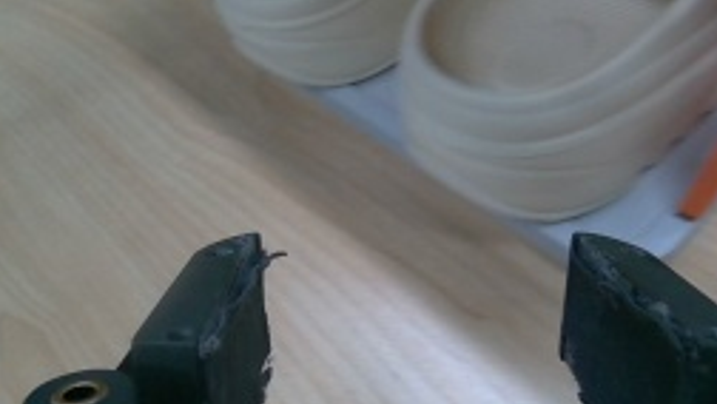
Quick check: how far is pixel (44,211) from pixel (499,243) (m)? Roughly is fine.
0.20
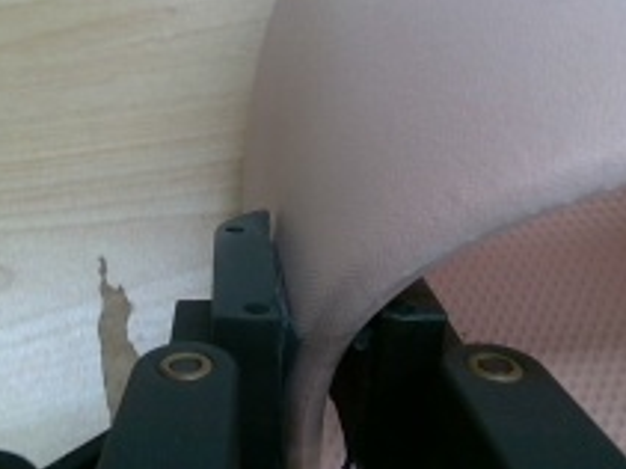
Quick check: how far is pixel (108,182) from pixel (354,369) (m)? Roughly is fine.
0.08
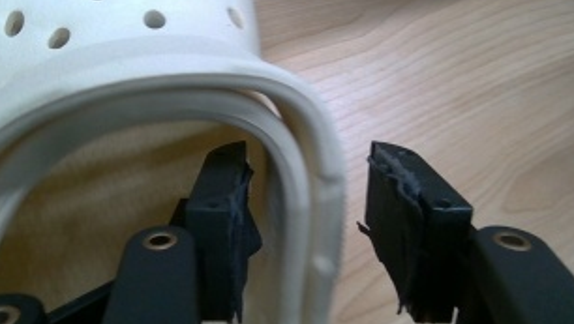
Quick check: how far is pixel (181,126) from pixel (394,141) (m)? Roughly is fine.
0.11
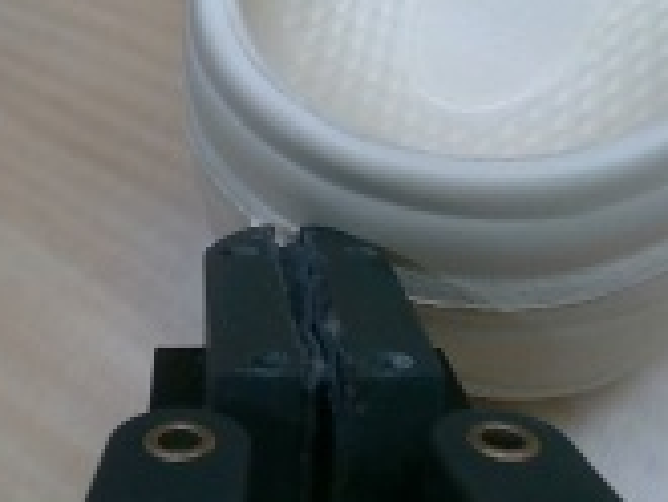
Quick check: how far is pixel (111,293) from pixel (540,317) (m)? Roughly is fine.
0.08
